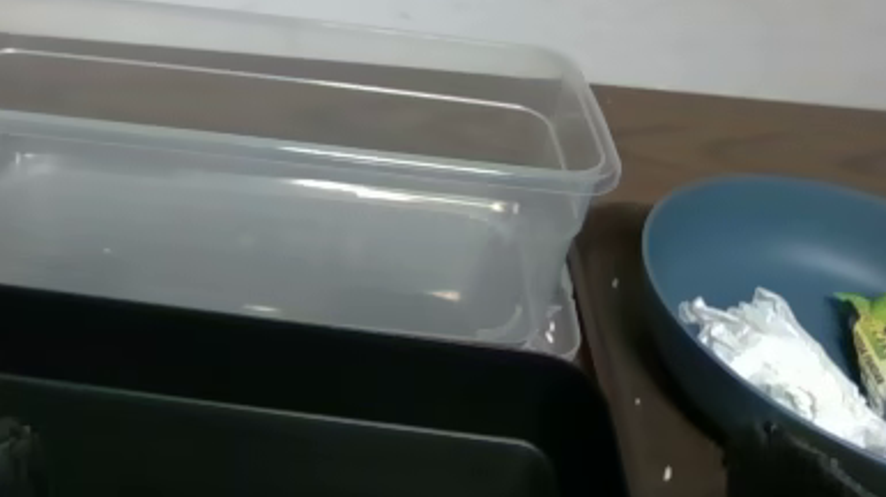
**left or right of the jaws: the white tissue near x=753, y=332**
right

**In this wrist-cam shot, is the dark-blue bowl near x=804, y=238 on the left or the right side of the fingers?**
right

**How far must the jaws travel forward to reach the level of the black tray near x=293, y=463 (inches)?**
5.4 in

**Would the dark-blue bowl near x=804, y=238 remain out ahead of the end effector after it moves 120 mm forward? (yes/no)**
yes

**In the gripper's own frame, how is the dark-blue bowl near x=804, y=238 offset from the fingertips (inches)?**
right by 9.1 in, down by 5.1 in, forward by 11.2 in

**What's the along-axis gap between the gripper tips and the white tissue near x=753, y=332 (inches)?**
7.1 in

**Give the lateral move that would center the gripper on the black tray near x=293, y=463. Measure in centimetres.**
left by 3.3 cm

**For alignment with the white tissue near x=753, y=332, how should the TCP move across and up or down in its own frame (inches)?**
right by 6.1 in, down by 4.6 in

